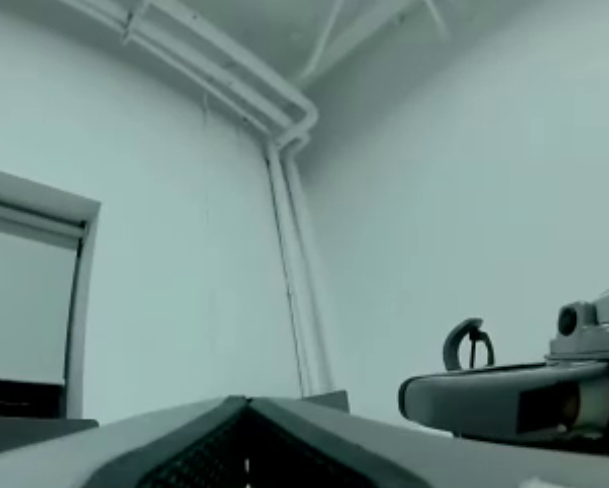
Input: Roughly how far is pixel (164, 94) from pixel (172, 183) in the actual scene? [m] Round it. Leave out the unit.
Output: 0.6
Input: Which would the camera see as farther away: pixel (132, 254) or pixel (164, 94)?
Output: pixel (164, 94)
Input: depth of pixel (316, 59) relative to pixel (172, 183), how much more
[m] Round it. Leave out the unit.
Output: 0.7
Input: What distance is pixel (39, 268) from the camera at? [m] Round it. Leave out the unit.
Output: 0.8
